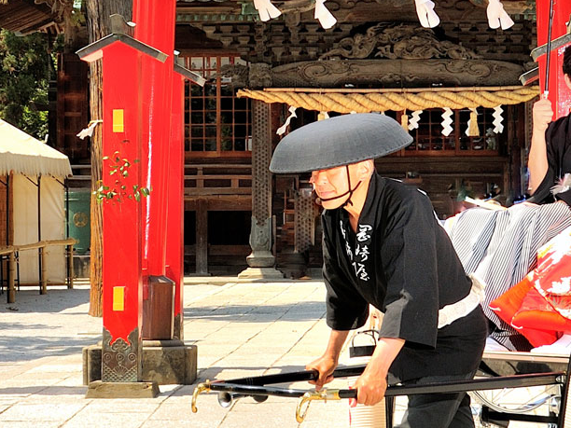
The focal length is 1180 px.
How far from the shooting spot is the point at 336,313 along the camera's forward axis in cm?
389

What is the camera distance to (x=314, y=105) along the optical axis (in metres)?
16.4

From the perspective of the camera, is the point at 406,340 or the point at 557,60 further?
the point at 557,60

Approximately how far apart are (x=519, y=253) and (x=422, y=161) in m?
13.8

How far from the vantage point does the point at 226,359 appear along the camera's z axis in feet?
30.9

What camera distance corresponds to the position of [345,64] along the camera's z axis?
55.5 feet

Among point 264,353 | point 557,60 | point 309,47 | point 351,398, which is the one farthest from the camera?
point 309,47

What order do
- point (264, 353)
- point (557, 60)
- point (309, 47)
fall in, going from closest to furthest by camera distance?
point (557, 60), point (264, 353), point (309, 47)

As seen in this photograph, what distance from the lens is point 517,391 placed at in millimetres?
6461

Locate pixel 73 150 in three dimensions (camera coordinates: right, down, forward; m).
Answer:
(-3.44, -1.05, 19.57)

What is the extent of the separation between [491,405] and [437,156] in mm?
13646

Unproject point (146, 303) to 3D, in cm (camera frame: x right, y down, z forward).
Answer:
(-91, 59, 797)

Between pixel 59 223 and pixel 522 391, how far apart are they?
42.3 feet

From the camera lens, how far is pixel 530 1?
14971mm

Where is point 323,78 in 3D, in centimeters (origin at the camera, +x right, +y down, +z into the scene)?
(55, -195, 1698)

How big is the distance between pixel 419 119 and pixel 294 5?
161 inches

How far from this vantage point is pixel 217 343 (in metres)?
10.5

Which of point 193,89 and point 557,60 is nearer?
point 557,60

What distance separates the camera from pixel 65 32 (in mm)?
16903

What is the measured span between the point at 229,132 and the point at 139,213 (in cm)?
1083

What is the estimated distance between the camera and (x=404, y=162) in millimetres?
18223

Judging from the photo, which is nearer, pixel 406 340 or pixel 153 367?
pixel 406 340

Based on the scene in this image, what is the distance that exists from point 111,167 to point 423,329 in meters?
4.48
